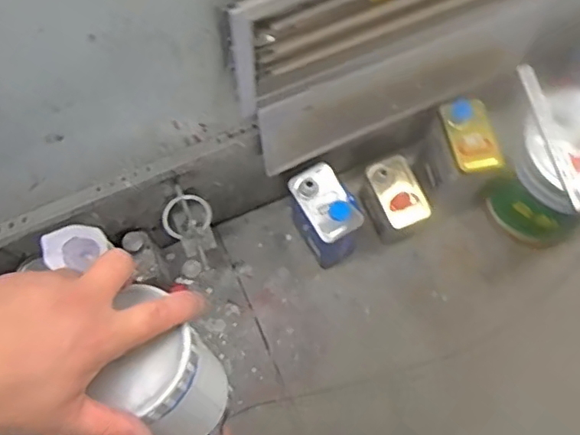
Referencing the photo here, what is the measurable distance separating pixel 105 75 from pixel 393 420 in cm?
103.7

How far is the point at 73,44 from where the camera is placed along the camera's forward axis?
2.518ft

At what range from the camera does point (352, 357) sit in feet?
4.847

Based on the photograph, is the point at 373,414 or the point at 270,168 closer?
the point at 270,168

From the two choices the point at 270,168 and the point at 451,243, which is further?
the point at 451,243

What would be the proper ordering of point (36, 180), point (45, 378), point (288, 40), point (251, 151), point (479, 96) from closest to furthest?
point (45, 378) < point (288, 40) < point (36, 180) < point (251, 151) < point (479, 96)

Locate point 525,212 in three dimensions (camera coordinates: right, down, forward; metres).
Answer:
(0.548, -0.012, 1.369)

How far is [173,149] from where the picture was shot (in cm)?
114.1

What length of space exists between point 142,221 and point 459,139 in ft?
2.547

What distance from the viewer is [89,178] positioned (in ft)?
3.603

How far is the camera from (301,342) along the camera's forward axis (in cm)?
150.1

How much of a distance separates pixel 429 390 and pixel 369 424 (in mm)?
167

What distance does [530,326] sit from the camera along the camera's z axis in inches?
60.48

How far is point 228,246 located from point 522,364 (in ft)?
2.673

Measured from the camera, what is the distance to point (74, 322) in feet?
1.122

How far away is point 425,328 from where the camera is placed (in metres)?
1.481

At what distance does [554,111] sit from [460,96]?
205 millimetres

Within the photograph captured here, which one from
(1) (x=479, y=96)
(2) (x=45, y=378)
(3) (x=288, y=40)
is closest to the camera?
(2) (x=45, y=378)

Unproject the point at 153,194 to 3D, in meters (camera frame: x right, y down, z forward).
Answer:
(-0.297, -0.051, 1.277)

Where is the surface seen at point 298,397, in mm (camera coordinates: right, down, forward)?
(20, 447, 1465)

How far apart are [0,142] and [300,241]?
0.823 meters

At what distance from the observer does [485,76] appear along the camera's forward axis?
129.2cm

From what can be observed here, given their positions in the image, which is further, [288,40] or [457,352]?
[457,352]
